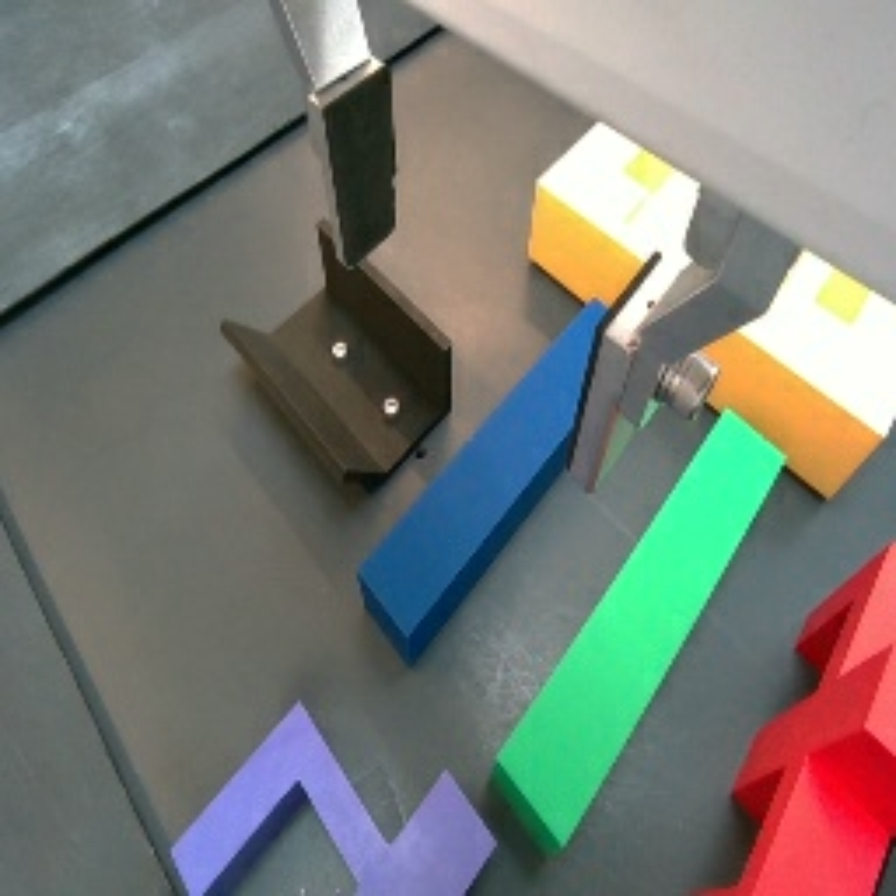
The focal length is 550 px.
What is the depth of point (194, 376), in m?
0.365
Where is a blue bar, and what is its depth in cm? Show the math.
Location: (509, 477)
Endpoints: (460, 449), (534, 507)
Apparent span = sqrt((534 - 460)**2 + (507 - 449)**2) = 94 px
Physical span ~ 5.1 cm
Depth = focal length * physical span / apparent span = 550 * 5.1 / 94 = 29.8 cm
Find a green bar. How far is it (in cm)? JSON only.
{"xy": [656, 631], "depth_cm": 25.3}
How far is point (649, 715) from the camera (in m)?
0.271
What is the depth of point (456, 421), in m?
0.348
